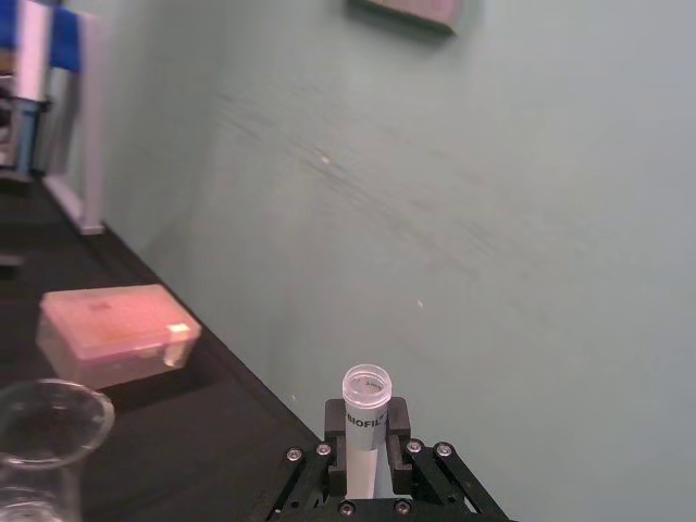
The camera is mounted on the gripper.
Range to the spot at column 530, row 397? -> Depth: 671 millimetres.
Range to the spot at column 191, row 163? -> Depth: 1058 millimetres.
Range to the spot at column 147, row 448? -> Depth: 355 millimetres.
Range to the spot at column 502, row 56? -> Depth: 666 millimetres.
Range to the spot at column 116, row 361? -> Depth: 375 millimetres.
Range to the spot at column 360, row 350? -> Depth: 834 millimetres.
